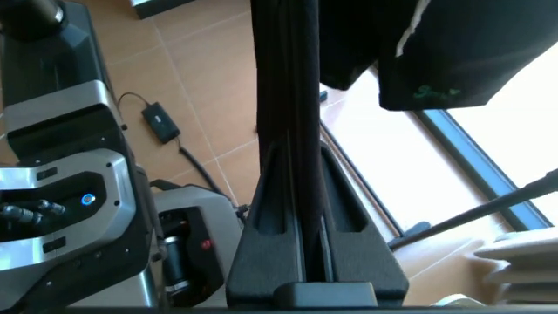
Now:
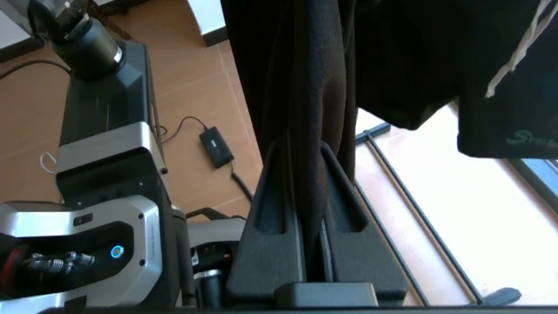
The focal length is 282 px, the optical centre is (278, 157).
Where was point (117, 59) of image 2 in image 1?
[58, 18]
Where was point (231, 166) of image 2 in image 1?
[178, 140]
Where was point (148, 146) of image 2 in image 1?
[106, 102]
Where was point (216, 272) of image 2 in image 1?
[174, 239]
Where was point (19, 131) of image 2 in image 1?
out of view
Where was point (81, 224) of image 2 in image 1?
[46, 178]
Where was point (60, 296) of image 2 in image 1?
[38, 240]
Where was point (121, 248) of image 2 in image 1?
[92, 195]
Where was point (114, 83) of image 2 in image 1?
[59, 43]
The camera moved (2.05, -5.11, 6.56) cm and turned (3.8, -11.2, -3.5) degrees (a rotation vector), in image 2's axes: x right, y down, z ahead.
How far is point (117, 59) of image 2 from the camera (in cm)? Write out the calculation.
Match in image 1: (58, 18)
Lens distortion: small
With the camera's turn undone = (58, 18) rotated by (-3.8, 11.2, 3.5) degrees = (147, 45)
Shift in x = 147 - 117 = 30 px
Pixels from centre = 147 - 278 = -131 px
Depth = (focal length * move right - pixels from centre * move ahead) / shift = (282 * 2.05 - (-131) * 6.56) / 30 = (578.1 - (-859.36)) / 30 = 1437.46 / 30 = 47.9 cm
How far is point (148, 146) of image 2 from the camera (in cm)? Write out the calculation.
Match in image 1: (106, 102)
Lens distortion: small
With the camera's turn undone = (106, 102) rotated by (-3.8, 11.2, 3.5) degrees = (178, 117)
Shift in x = 178 - 148 = 30 px
Pixels from centre = 178 - 278 = -100 px
Depth = (focal length * move right - pixels from centre * move ahead) / shift = (282 * 2.05 - (-100) * 6.56) / 30 = (578.1 - (-656)) / 30 = 1234.1 / 30 = 41.1 cm
